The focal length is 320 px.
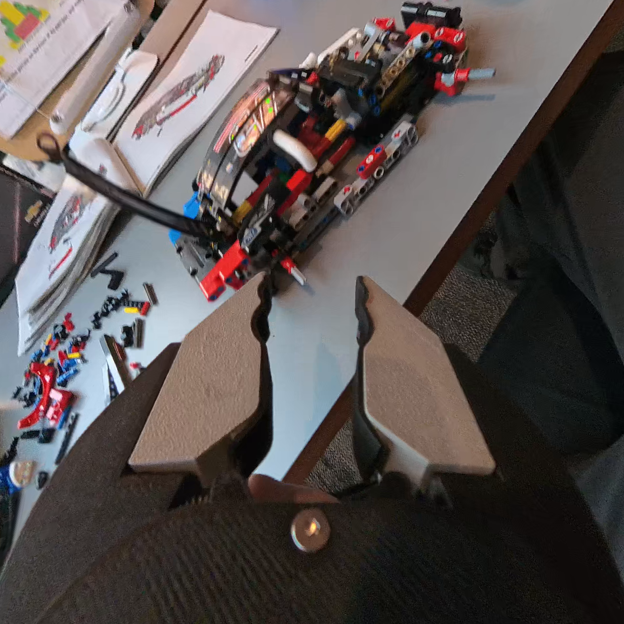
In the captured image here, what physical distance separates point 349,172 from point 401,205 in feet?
0.185

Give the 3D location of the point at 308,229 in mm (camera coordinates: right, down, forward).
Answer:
(-2, -59, 229)

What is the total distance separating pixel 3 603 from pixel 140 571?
2.0 centimetres

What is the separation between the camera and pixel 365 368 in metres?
0.085

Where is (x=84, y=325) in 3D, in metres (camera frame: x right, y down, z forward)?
(-0.265, 0.015, 0.376)

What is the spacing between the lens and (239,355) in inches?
3.49

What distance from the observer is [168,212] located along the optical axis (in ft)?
0.573

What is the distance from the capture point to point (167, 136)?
40.5 cm

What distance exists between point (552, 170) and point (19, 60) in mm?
666

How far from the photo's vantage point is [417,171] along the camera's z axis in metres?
0.212

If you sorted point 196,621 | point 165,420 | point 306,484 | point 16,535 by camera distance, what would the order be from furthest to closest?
point 306,484 → point 16,535 → point 165,420 → point 196,621

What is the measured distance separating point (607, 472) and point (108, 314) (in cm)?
46.2

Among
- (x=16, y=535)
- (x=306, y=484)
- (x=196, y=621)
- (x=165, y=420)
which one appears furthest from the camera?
(x=306, y=484)

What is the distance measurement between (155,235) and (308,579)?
1.247 feet

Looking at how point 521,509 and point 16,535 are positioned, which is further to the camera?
point 16,535

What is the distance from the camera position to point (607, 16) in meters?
0.184

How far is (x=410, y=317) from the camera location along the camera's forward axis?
10.4 centimetres

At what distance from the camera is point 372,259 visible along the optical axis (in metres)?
0.209

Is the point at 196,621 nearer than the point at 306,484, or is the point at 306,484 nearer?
the point at 196,621

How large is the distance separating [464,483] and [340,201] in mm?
191

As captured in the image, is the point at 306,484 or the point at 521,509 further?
the point at 306,484

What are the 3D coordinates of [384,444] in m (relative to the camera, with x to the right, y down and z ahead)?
(0.016, 0.028, 0.068)

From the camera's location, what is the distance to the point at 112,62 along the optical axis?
0.468 m
